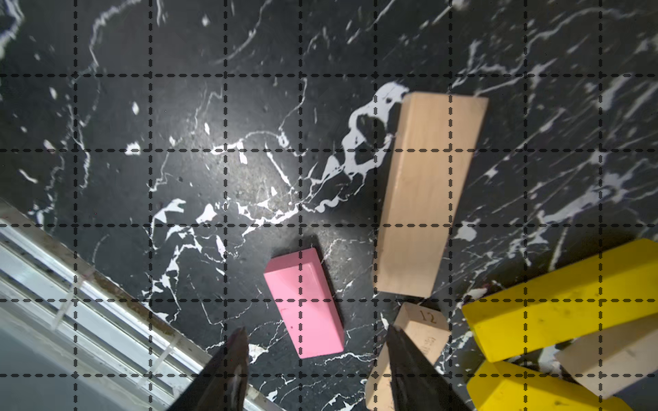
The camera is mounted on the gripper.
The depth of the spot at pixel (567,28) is 3.6 inches.
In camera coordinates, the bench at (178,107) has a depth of 4.5 inches.
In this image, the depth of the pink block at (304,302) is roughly 5.0 inches.
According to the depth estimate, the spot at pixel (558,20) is 3.5 inches from the camera.
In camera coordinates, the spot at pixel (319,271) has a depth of 5.0 inches.
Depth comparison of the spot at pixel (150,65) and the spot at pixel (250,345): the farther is the spot at pixel (150,65).
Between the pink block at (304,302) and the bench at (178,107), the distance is 4.5 inches.
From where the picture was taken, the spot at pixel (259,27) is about 3.9 inches away.
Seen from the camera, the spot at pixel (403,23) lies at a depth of 3.7 inches.
